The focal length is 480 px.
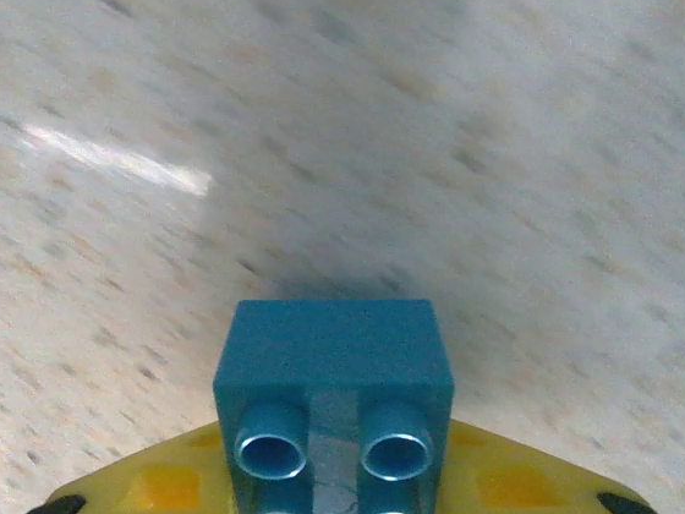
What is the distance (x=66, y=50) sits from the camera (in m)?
0.067

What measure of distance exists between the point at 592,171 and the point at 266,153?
0.050 m

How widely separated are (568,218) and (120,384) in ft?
0.307

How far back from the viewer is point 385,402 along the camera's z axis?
6.4cm

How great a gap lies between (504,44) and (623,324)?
2.21 inches

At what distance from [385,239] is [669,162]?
4.4cm

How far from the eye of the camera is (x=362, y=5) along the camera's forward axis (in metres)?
0.064

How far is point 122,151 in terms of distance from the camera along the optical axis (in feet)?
0.244

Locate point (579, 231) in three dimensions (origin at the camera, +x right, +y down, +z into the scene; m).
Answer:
(0.039, -0.004, 0.080)

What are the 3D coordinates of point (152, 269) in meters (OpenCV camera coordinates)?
(-0.034, 0.002, 0.086)

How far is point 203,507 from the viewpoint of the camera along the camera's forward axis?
0.060 metres

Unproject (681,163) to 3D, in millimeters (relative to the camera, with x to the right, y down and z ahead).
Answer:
(51, -14, 73)

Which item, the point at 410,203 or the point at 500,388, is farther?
the point at 500,388

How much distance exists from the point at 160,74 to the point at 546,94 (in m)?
0.055

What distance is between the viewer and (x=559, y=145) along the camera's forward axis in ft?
0.237

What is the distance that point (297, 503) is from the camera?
0.069 meters

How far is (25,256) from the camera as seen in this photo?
85 mm

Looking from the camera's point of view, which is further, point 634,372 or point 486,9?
point 634,372

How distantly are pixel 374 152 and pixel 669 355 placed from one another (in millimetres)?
70

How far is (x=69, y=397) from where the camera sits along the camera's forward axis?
103 millimetres
